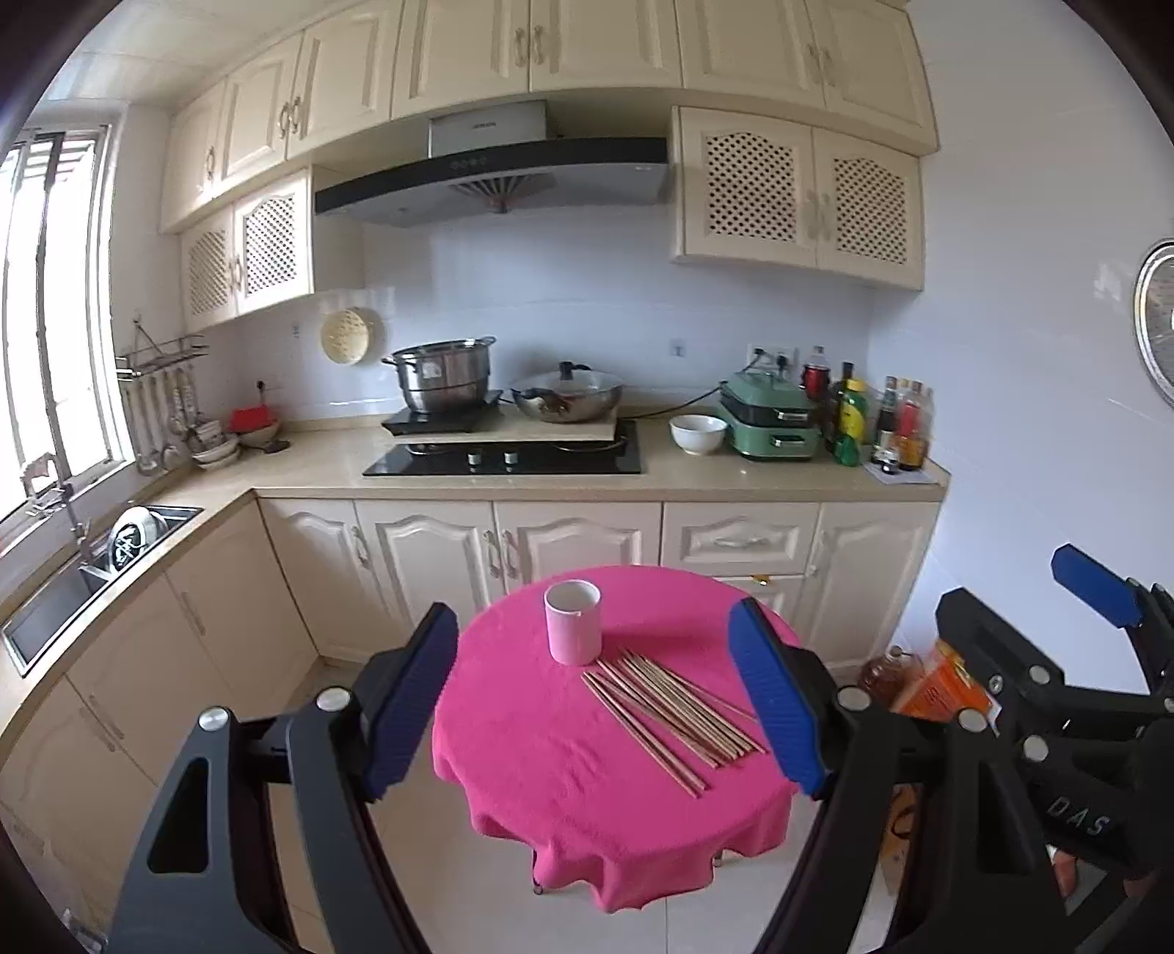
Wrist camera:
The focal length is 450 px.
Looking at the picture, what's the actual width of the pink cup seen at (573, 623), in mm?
77 mm or so.
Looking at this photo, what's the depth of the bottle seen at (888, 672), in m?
I'd say 1.036 m.
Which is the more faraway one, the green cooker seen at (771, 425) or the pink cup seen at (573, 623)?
The green cooker is more distant.
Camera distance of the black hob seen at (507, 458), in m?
1.134 m.
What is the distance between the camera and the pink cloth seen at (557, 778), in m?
About 0.466 m.
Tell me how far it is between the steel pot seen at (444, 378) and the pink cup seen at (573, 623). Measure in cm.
approx 81.9 cm
